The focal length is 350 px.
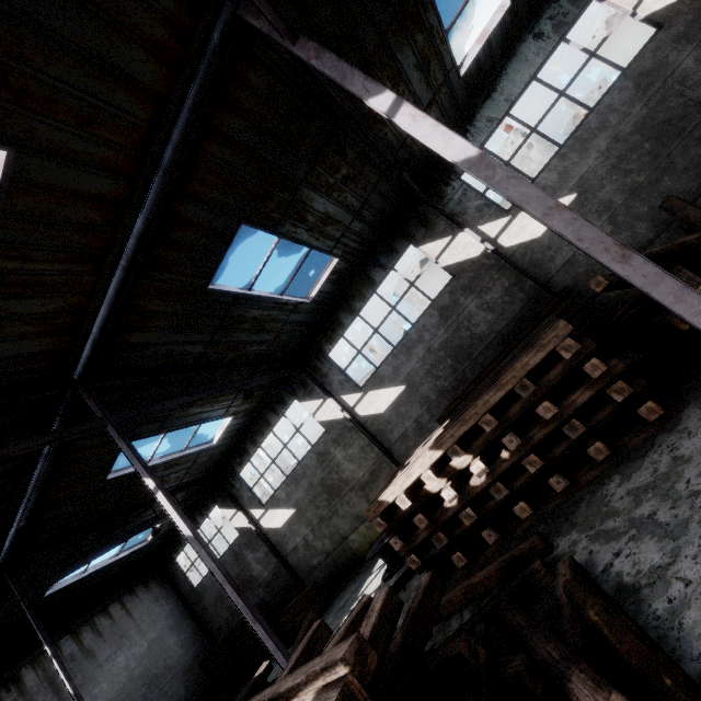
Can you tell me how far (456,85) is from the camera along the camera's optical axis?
32.9 feet

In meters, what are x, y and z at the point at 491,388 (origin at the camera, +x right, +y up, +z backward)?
(2.41, -0.65, -6.00)

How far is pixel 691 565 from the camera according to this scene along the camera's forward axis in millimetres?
3146

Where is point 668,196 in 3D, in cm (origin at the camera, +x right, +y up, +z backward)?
(636, 308, -701)

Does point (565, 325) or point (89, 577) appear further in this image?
point (89, 577)

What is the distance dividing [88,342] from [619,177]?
46.7 feet

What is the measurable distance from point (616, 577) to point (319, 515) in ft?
43.9

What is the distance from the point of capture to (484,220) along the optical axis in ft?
37.4

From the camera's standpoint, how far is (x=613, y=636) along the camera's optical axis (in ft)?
9.24

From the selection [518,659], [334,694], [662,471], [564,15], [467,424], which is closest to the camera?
[334,694]

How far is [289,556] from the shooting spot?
647 inches

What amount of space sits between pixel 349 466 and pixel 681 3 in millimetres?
16995

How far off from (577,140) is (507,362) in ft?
25.2

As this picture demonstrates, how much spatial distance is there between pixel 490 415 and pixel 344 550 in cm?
1218

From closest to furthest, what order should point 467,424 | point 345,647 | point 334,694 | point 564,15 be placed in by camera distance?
point 334,694
point 345,647
point 467,424
point 564,15

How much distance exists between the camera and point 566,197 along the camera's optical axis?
10.4 m

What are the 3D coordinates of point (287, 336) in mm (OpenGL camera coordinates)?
(-2409, 524, -13406)

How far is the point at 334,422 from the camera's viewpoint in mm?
14609

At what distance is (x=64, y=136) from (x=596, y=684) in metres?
7.98

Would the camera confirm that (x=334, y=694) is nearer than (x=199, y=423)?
Yes

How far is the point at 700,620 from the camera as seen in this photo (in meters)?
2.75

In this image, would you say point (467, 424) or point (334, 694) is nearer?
point (334, 694)

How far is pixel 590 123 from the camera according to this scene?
9.97 m
